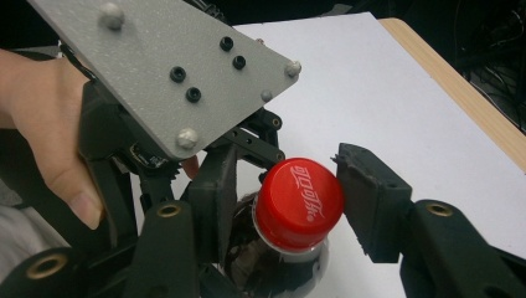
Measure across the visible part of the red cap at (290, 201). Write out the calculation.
True span: about 3.1 cm
Edges: (262, 187), (335, 224)
Span in pixels = sqrt((335 - 262)^2 + (224 - 187)^2) = 82 px
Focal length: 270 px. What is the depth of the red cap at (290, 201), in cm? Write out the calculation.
Depth = focal length * true span / span in pixels = 270 * 3.1 / 82 = 10.2 cm
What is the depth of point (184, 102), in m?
0.068
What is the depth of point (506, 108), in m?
1.517
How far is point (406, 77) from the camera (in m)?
0.454
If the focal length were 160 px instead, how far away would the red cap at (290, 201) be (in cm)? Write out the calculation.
Depth = focal length * true span / span in pixels = 160 * 3.1 / 82 = 6.0 cm
